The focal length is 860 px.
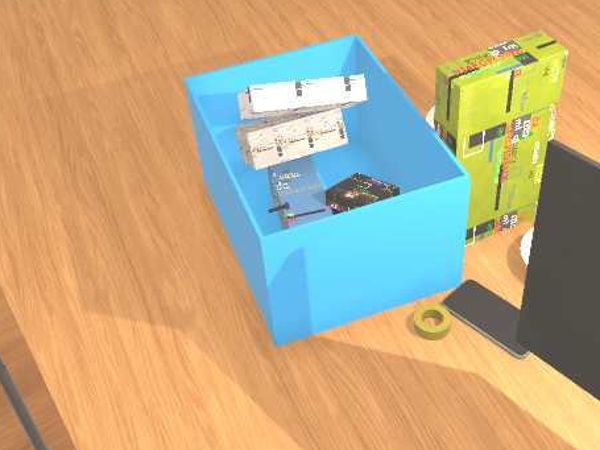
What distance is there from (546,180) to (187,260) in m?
0.661

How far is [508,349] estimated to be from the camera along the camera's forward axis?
1213 mm

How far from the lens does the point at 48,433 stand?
0.867m

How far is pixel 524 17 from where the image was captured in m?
1.843

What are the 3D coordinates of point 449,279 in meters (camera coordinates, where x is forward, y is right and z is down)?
(1.292, 0.224, 0.081)

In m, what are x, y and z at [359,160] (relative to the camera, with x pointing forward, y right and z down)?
(1.538, 0.106, -0.116)

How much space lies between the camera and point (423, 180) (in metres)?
1.320

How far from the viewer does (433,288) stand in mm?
1293

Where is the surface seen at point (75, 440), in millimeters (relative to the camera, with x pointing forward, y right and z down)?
(1166, -302, 289)

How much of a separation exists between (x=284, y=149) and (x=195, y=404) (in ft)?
1.404

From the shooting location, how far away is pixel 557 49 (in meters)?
1.192

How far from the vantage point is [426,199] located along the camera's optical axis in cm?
116.0

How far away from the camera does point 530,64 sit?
1173 millimetres

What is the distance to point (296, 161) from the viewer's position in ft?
4.711
